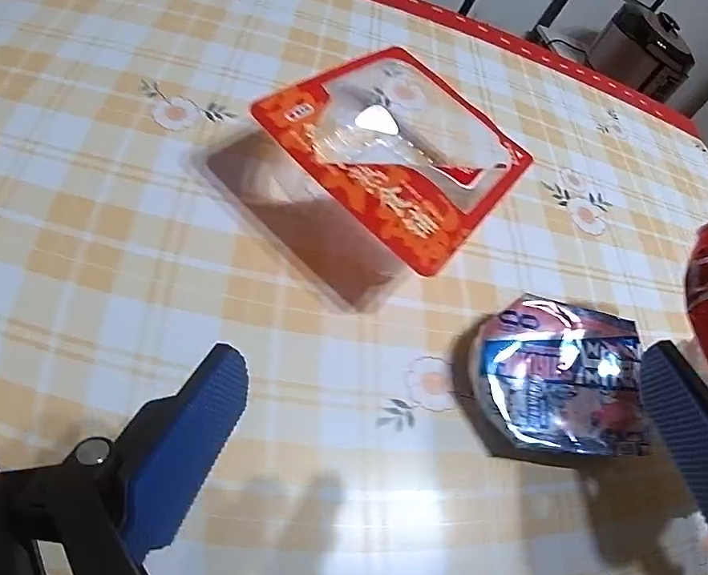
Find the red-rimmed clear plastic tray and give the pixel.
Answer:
(390, 156)

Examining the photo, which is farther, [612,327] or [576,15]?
[576,15]

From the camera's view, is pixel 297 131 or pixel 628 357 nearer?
pixel 297 131

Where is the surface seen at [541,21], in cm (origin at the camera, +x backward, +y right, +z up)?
(-129.4, 56.6, 82.6)

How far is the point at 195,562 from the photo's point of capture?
17.3 cm

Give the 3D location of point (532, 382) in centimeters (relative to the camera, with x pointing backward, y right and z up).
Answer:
(-24.2, 9.0, -5.1)

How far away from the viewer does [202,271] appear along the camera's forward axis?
24.0cm

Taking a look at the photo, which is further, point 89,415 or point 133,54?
point 133,54

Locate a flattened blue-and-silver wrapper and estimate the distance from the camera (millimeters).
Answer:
[559,388], 244 millimeters

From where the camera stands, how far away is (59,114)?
0.250 metres

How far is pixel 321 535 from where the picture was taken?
195 mm

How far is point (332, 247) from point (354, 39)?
0.213m

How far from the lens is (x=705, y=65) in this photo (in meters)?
1.444

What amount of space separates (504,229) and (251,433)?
0.700 ft

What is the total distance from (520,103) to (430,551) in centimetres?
38.1

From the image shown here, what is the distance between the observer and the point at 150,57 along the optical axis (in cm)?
29.5

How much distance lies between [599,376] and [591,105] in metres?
0.347

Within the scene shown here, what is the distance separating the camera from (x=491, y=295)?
0.290m

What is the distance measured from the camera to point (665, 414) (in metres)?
0.089
